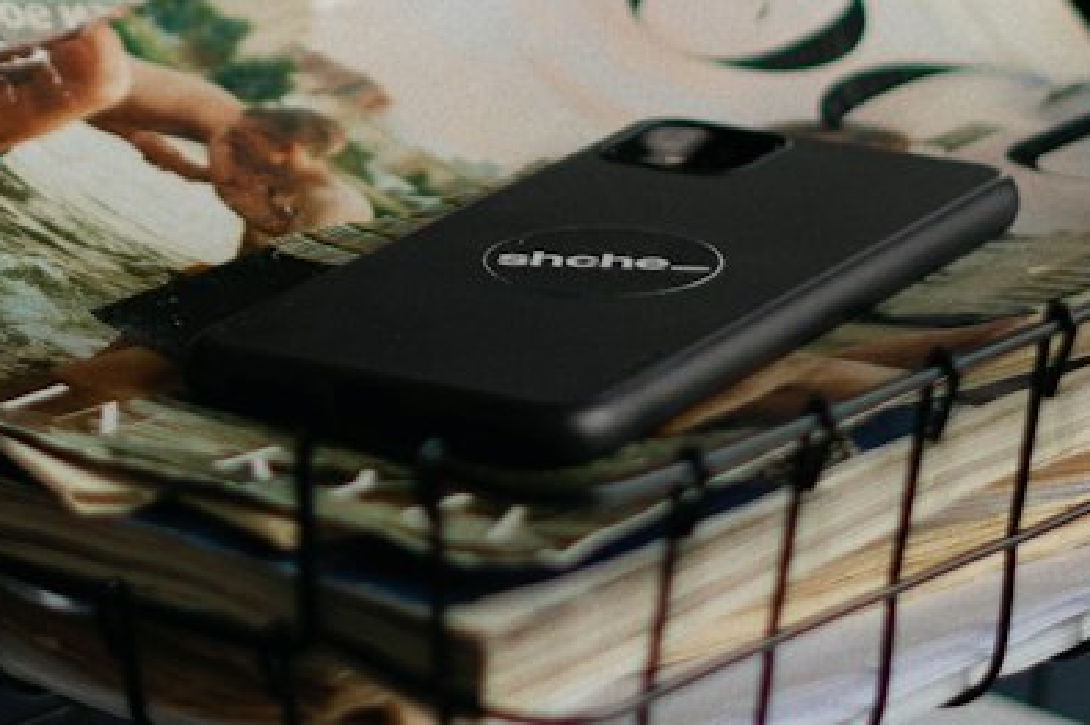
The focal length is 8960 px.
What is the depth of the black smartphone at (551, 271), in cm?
136.1
